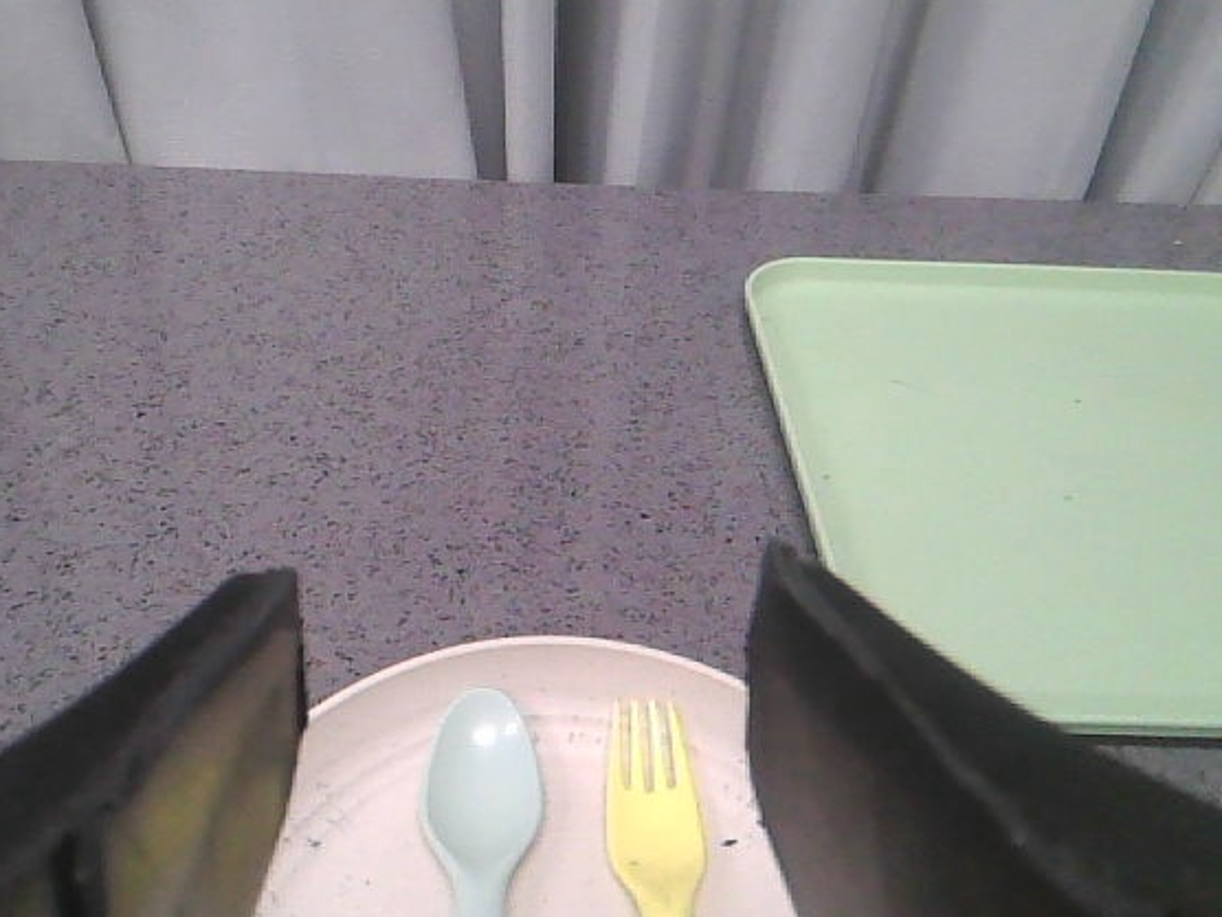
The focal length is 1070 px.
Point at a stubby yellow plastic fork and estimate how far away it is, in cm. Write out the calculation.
Pixel: (653, 801)
Edge pixels: (607, 831), (702, 831)
Apparent span = 702 - 607 = 95 px
True span ≈ 2.5 cm
Distance = focal length × true span / apparent span = 1070 × 2.5 / 95 = 28.2 cm
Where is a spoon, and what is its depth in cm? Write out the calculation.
Pixel: (482, 801)
Edge pixels: (425, 824), (537, 824)
Apparent span = 537 - 425 = 112 px
True span ≈ 3.0 cm
Distance = focal length × true span / apparent span = 1070 × 3.0 / 112 = 28.7 cm
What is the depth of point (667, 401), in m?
0.46
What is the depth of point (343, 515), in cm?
39.4
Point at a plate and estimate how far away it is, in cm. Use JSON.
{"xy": [354, 885], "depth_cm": 28.5}
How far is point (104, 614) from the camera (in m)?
0.35
